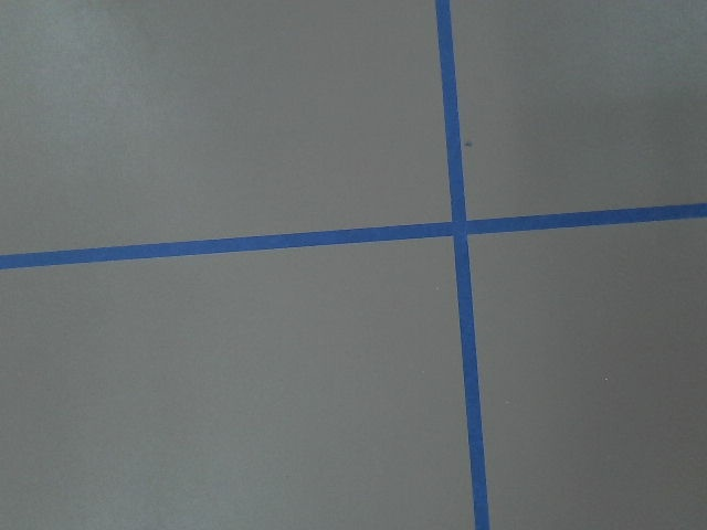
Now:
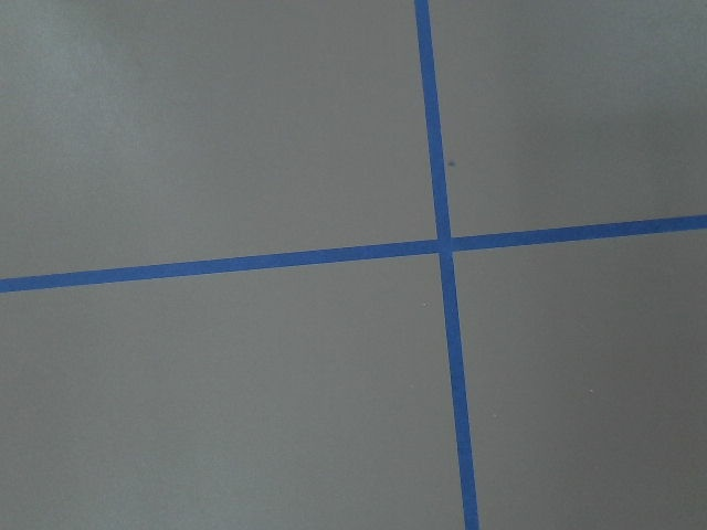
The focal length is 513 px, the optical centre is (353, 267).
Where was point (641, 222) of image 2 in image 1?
[661, 208]
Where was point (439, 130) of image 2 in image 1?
[456, 110]
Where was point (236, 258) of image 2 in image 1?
[246, 238]
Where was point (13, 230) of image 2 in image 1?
[16, 204]
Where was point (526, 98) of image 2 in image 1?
[546, 78]
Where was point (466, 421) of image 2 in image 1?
[478, 407]
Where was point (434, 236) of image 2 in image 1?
[449, 219]
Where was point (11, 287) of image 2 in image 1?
[13, 263]
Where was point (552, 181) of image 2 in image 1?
[571, 164]
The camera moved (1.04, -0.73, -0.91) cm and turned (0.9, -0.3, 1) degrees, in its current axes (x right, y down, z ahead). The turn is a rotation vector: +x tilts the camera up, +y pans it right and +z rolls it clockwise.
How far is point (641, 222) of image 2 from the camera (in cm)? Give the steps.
Same point in image 1: (661, 208)
Lens distortion: small
Corrected for the turn = (661, 208) rotated by (-0.9, 0.3, -1) degrees = (663, 211)
Disparity in x = 663 - 641 = 22 px
Pixels from centre = 663 - 353 = 310 px
Depth = (focal length * move right - pixels from centre * move ahead) / disparity = (513 * 1.04 - 310 * (-0.91)) / 22 = (533.52 - (-282.1)) / 22 = 815.62 / 22 = 37.1 cm
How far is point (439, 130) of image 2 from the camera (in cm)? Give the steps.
Same point in image 1: (456, 110)
Lens distortion: small
Corrected for the turn = (456, 110) rotated by (-0.9, 0.3, -1) degrees = (456, 117)
Disparity in x = 456 - 439 = 17 px
Pixels from centre = 456 - 353 = 103 px
Depth = (focal length * move right - pixels from centre * move ahead) / disparity = (513 * 1.04 - 103 * (-0.91)) / 17 = (533.52 - (-93.73)) / 17 = 627.25 / 17 = 36.9 cm
